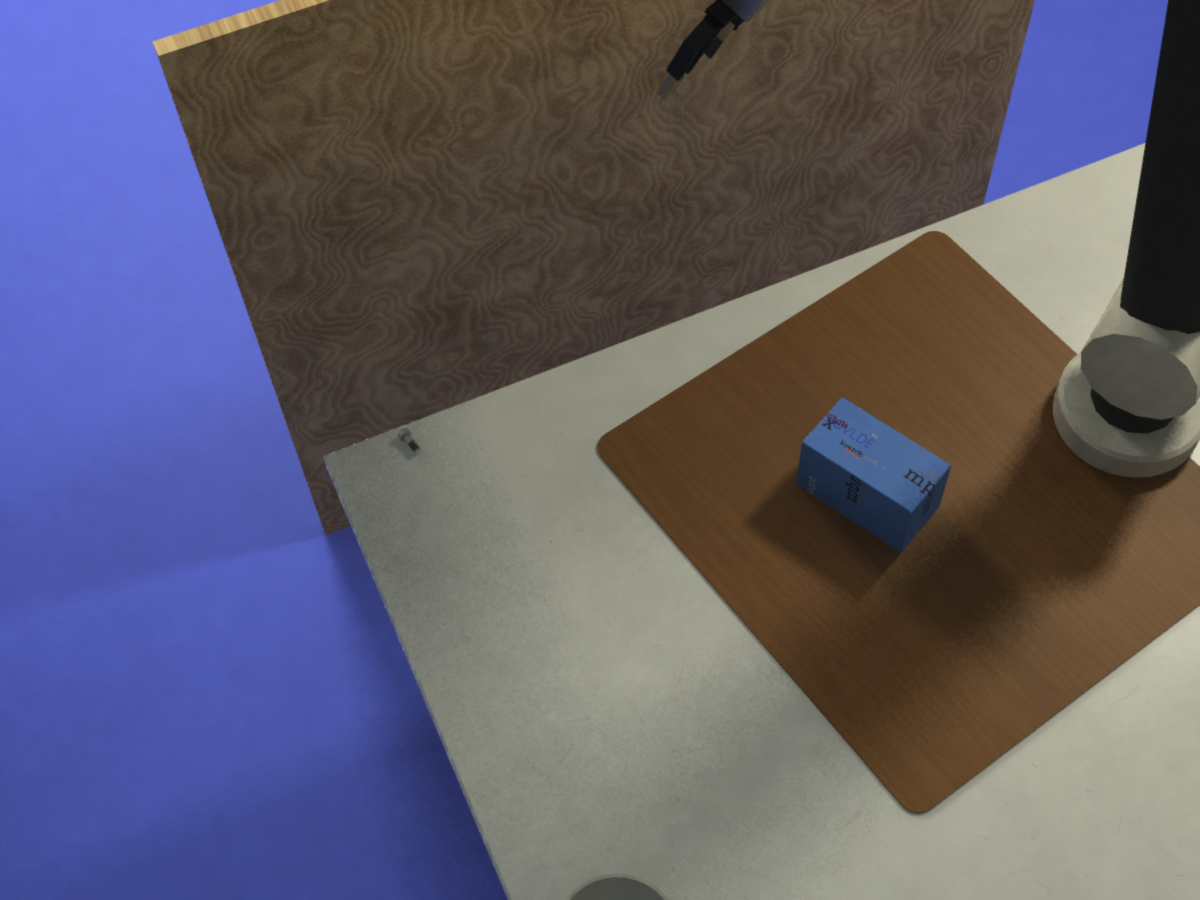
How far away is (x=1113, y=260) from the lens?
171.2cm

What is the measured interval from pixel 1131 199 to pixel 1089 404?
29.9cm

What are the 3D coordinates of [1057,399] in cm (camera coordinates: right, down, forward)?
(43.6, -4.8, 159.1)

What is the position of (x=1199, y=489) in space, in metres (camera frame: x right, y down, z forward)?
(0.561, 0.037, 1.564)

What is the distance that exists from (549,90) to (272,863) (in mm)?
983

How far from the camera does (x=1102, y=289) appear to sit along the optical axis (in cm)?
169.3

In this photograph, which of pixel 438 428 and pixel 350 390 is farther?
pixel 350 390

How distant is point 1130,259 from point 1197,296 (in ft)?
0.205

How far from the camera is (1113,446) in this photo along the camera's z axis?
61.04 inches

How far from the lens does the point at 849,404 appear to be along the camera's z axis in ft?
5.040

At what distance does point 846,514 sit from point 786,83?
0.599 m

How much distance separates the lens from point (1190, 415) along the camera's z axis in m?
1.566

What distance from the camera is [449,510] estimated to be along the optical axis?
157.9 centimetres

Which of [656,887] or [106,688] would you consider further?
[106,688]

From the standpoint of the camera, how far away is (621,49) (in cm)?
175.5

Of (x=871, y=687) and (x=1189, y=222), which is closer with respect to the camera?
(x=1189, y=222)

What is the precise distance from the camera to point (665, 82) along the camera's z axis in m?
1.536
